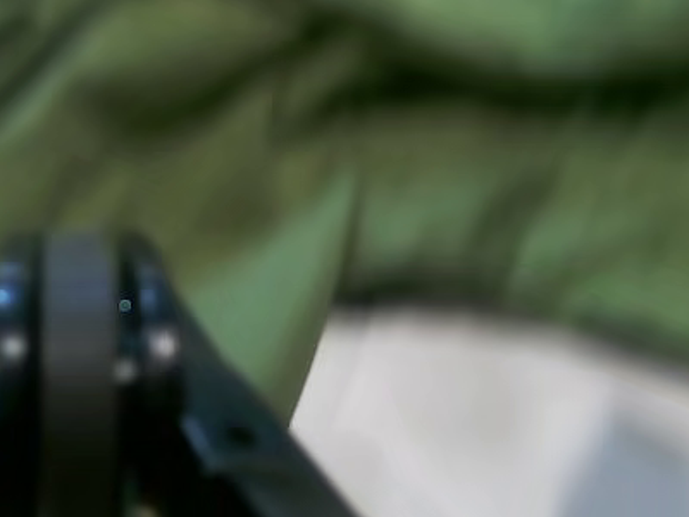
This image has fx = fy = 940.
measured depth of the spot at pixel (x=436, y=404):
18 centimetres
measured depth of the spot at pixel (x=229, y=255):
17 centimetres
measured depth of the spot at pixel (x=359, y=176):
17 centimetres
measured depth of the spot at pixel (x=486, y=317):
18 centimetres
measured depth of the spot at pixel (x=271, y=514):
7 centimetres
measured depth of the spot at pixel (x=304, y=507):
8 centimetres
